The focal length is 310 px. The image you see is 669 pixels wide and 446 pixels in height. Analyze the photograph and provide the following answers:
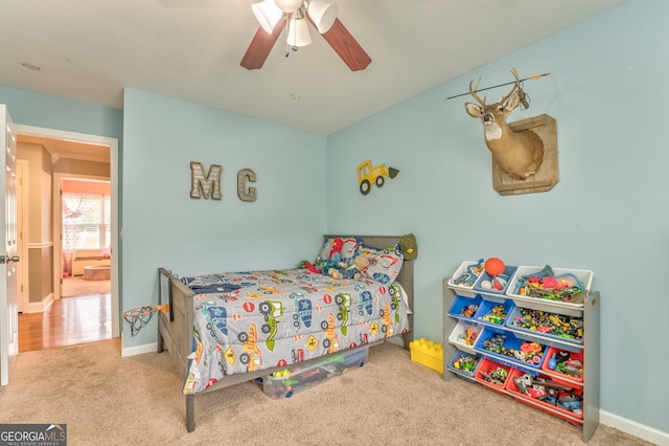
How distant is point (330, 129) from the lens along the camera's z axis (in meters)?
4.16

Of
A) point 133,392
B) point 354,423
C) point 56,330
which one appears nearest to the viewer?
point 354,423

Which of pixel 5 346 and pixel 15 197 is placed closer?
pixel 5 346

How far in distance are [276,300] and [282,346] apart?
312 millimetres

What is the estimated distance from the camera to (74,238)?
26.6 feet

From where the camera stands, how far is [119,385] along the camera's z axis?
7.61ft

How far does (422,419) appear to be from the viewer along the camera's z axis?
192 cm

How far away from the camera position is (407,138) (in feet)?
10.5

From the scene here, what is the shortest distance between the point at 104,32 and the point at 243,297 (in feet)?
6.83

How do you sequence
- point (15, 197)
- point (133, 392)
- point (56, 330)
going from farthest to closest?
1. point (56, 330)
2. point (15, 197)
3. point (133, 392)

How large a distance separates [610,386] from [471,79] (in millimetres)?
2383

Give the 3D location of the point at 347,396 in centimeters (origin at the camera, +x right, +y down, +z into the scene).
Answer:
(9, 122, 218)

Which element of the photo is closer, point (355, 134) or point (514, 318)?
point (514, 318)

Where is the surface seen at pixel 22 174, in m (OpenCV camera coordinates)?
(-4.37, -0.68, 4.34)

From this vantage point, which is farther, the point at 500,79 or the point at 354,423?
the point at 500,79

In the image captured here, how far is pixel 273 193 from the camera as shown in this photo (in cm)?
392

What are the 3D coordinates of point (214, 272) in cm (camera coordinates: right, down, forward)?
(-133, 55, 346)

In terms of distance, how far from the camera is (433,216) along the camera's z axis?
294 centimetres

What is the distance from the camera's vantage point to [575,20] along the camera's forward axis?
2.01m

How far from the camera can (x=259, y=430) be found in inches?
71.0

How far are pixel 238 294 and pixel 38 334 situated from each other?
2.84 metres

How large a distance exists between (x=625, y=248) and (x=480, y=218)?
91 cm

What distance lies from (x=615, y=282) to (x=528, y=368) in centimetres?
74
